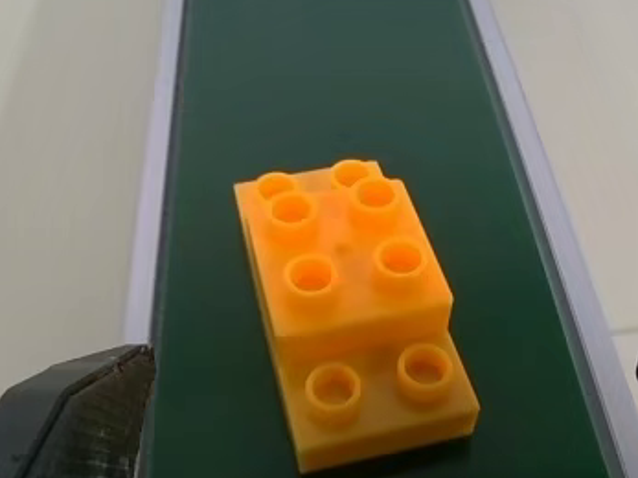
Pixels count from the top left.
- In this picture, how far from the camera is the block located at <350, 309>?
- It's 4.4 inches away.
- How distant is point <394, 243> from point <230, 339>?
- 1.4 inches
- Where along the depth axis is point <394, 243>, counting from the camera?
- Approximately 4.6 inches.
